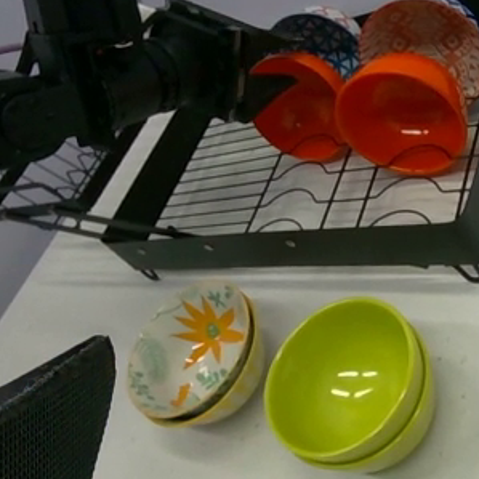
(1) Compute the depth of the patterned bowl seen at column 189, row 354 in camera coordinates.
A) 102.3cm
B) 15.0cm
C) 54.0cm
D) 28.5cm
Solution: C
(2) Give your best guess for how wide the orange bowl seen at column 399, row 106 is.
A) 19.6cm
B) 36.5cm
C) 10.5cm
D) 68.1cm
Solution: C
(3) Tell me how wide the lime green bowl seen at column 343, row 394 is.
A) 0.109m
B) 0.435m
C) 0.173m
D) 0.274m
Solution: A
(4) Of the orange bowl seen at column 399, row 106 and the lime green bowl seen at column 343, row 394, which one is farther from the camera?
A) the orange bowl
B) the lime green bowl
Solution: A
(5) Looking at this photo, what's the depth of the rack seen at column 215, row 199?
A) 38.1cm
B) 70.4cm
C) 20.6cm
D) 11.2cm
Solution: B
